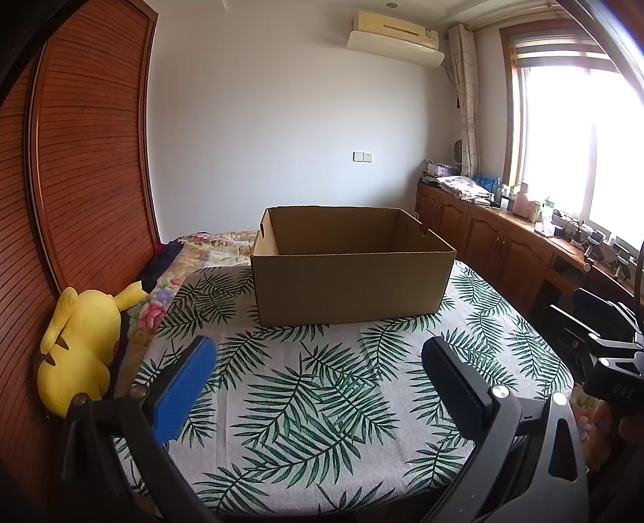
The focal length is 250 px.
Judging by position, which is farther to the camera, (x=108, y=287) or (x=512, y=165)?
(x=512, y=165)

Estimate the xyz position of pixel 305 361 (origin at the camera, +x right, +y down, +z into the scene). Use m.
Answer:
(-0.019, 0.125, 0.311)

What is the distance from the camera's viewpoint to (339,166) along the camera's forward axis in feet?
6.650

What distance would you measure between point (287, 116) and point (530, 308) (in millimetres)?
2206

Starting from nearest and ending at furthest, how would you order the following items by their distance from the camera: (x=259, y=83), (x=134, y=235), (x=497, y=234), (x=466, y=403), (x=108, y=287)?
(x=466, y=403) < (x=108, y=287) < (x=134, y=235) < (x=497, y=234) < (x=259, y=83)

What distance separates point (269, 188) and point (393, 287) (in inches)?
74.78

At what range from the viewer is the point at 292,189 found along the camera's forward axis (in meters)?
2.069

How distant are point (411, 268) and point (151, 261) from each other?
1144 millimetres

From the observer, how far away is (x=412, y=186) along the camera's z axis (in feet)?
7.203

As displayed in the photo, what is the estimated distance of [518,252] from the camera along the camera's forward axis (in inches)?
43.56

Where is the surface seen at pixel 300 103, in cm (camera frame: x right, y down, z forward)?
(-16.4, -134.1, 171.0)

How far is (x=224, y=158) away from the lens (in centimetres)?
183.0

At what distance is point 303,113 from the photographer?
5.766ft

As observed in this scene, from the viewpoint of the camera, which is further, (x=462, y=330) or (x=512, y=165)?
(x=512, y=165)

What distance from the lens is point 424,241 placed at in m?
0.435

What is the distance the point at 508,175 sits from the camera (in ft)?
4.693

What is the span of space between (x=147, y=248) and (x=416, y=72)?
8.310 ft

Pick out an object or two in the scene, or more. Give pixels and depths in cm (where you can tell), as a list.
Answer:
- yellow plush toy [85,346]
- leaf-print cloth [314,402]: 25.4 cm
- wooden wardrobe [89,161]
- open brown cardboard box [350,282]: 34.1 cm
